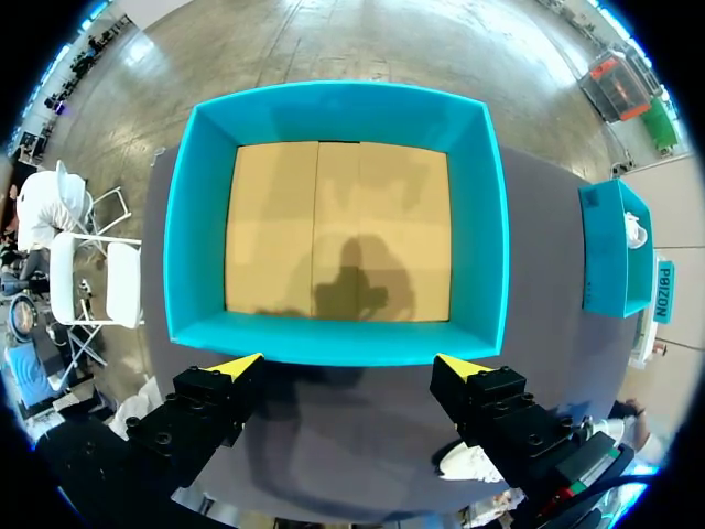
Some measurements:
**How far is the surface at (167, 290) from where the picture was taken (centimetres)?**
20.1 cm

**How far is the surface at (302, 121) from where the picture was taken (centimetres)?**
27.7 cm

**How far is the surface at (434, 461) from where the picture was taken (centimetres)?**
35.3 cm

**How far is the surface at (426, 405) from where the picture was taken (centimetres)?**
34.9 cm

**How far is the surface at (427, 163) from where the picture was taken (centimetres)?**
33.4 cm

